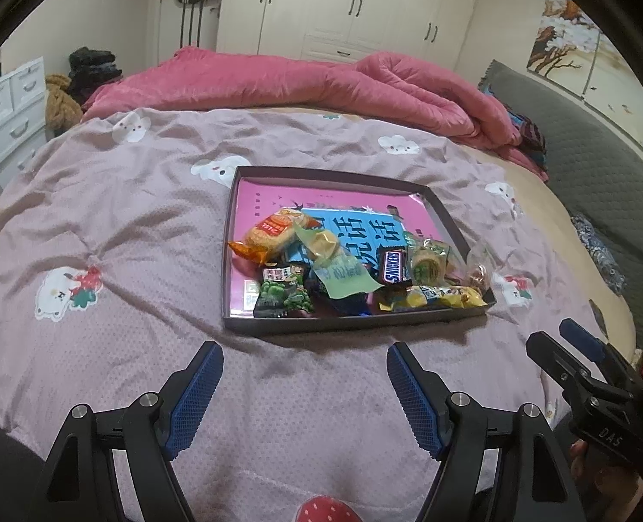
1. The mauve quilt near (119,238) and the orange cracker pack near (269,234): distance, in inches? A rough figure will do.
7
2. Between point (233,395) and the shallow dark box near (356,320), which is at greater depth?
shallow dark box near (356,320)
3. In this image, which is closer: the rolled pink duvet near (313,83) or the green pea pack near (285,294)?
green pea pack
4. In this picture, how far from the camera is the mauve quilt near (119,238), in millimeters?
238
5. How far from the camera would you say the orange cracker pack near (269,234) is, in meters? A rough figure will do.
0.25
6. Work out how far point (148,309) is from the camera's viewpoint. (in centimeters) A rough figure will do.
19
